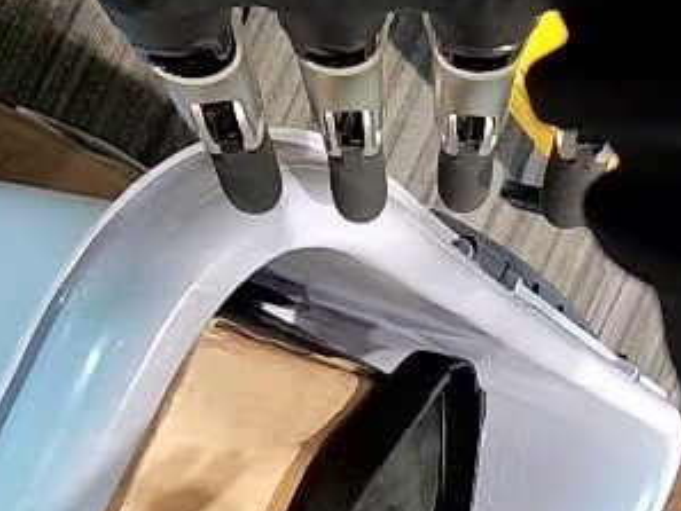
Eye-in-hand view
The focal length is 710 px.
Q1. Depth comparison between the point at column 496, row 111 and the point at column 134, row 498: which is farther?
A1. the point at column 134, row 498

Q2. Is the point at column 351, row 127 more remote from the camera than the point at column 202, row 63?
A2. yep

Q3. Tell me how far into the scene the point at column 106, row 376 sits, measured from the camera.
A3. 150 millimetres

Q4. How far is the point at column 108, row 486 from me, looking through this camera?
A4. 153 millimetres

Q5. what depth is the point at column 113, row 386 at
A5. 150 millimetres

